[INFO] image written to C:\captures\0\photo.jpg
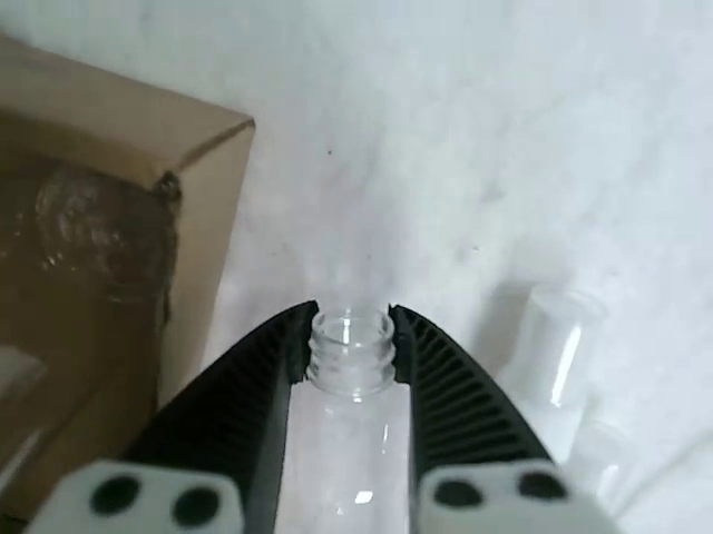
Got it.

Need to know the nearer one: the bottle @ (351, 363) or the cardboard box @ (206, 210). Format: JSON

{"estimate": "cardboard box"}

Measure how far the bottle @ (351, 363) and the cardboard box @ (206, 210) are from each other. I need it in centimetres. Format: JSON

{"estimate_cm": 5.6}

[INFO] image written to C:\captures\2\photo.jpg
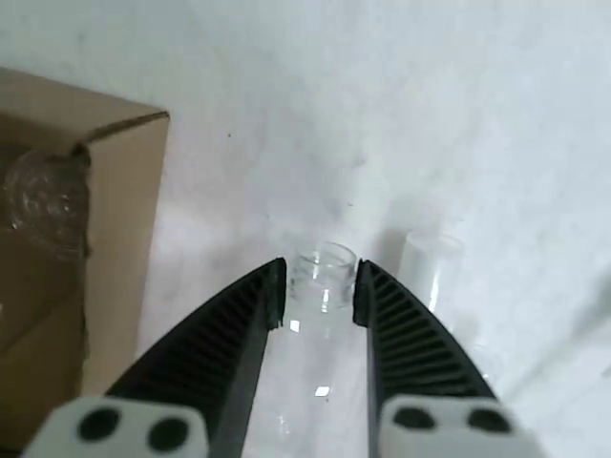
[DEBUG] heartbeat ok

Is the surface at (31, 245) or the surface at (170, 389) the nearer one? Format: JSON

{"estimate": "surface at (170, 389)"}

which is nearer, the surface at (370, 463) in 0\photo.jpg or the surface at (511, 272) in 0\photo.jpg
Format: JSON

{"estimate": "surface at (511, 272) in 0\\photo.jpg"}

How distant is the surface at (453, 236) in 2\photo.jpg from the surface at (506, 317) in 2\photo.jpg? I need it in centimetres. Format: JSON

{"estimate_cm": 3.7}

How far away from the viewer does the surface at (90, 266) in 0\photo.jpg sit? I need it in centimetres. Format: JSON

{"estimate_cm": 13.1}

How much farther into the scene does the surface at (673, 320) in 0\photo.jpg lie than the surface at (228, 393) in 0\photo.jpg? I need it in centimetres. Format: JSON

{"estimate_cm": 3.7}

